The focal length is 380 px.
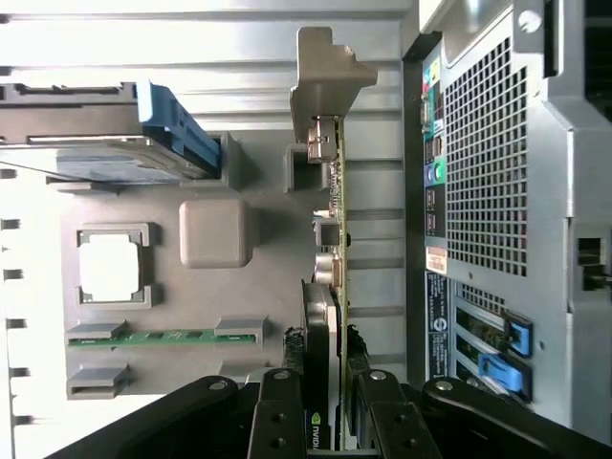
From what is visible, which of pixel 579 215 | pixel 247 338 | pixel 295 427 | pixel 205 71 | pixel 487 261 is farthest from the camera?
pixel 205 71

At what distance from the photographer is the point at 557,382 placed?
0.482 feet

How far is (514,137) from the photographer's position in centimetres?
17.3

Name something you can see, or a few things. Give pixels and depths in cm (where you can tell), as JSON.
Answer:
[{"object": "grey-tan metal end bracket", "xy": [325, 67]}, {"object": "gpu", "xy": [330, 287], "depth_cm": 14.9}]

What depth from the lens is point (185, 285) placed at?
29.8 centimetres

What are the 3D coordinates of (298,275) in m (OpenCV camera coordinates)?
(-0.005, 0.034, 0.303)

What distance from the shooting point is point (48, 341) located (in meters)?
0.303

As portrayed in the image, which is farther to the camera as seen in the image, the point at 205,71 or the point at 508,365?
the point at 205,71

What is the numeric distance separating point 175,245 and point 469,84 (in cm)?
23.3

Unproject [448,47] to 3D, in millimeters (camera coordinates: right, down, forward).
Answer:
(93, -120, 241)

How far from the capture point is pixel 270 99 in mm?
301

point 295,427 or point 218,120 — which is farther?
point 218,120

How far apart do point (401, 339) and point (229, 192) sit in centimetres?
18.4

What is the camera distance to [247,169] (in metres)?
0.298

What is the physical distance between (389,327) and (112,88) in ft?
0.844

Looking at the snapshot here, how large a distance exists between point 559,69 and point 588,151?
0.040 m

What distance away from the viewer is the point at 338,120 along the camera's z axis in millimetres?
135

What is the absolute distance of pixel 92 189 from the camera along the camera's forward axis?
0.852 ft
